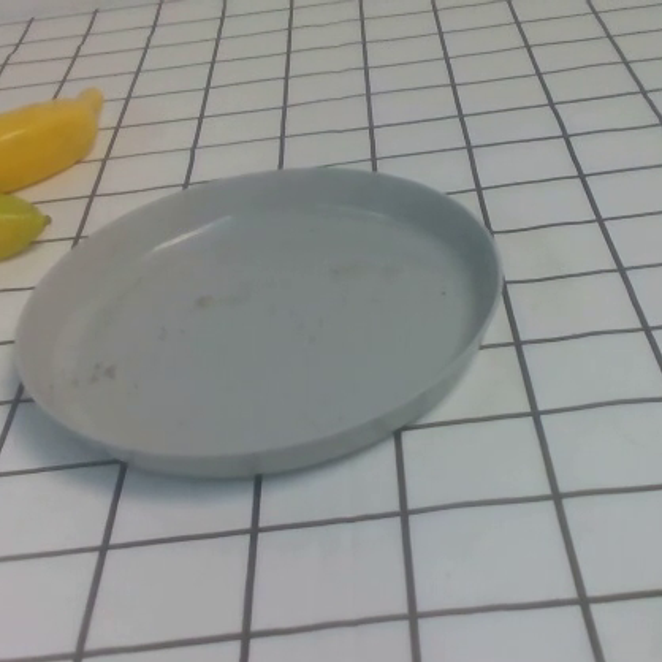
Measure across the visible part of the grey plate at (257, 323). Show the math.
Real span ≈ 18.6 cm
Edge pixels: (21, 371), (501, 275)
Span in pixels = √((501 - 21)² + (371 - 275)²) = 490 px
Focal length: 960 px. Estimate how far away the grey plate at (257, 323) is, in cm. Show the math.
Distance = focal length · real span / span in pixels = 960 · 18.6 / 490 = 36.4 cm
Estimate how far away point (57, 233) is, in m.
0.470
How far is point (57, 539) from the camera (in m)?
0.317
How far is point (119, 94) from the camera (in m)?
0.596
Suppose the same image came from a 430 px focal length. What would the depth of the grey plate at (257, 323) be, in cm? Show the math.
Distance = focal length · real span / span in pixels = 430 · 18.6 / 490 = 16.3 cm
